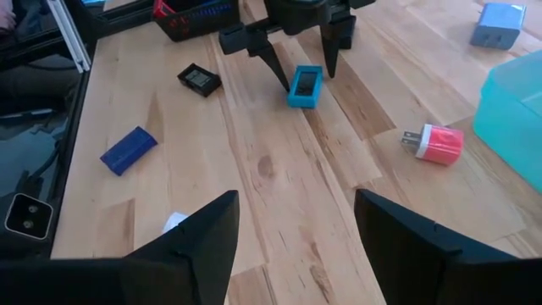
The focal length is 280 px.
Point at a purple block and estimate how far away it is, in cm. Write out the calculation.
Location: (138, 142)
Opposite edges: (109, 167), (148, 133)
Size in the image = √((148 - 109)² + (167 - 133)²) = 52 px
Physical size ≈ 6.2 cm
Depth = focal length × physical size / size in the image = 280 × 6.2 / 52 = 33.4 cm
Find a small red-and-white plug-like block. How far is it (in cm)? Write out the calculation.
Location: (437, 143)
Opposite edges: (428, 160), (435, 126)
Size in the image = √((435 - 428)² + (160 - 126)²) = 35 px
Physical size ≈ 3.3 cm
Depth = focal length × physical size / size in the image = 280 × 3.3 / 35 = 26.4 cm
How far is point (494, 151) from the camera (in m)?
0.269
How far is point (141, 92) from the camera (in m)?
0.431
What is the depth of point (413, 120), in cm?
30.8
